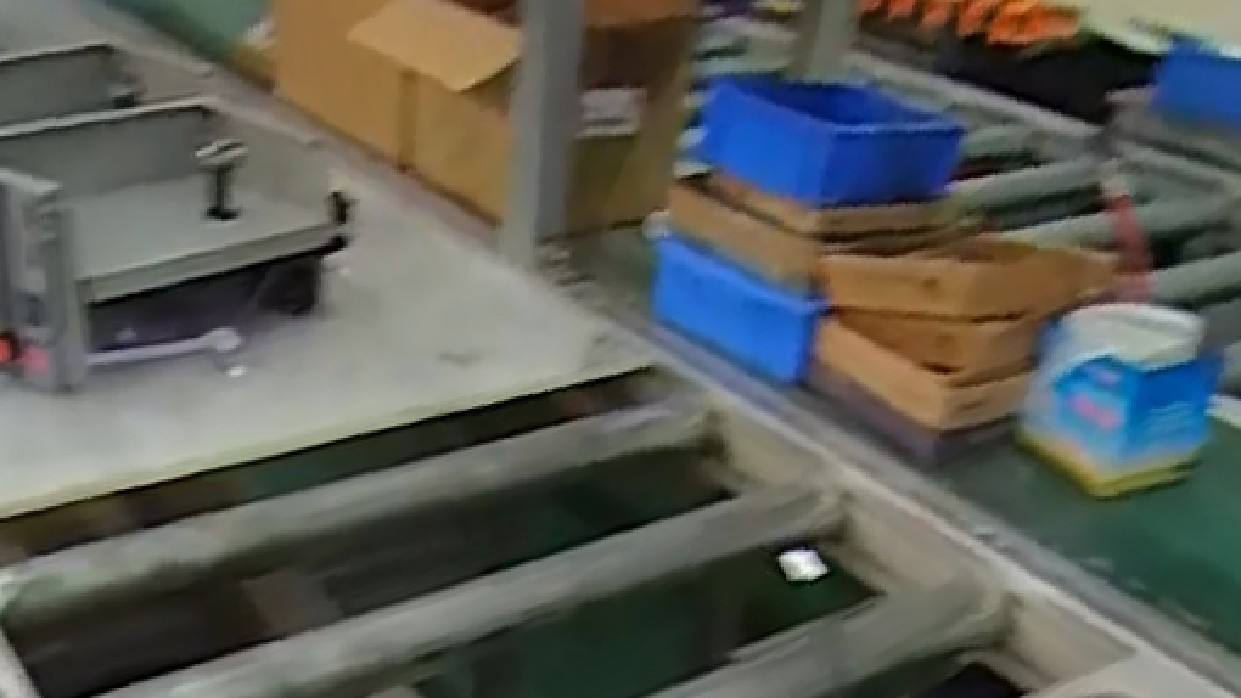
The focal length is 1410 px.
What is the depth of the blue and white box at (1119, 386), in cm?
104.2
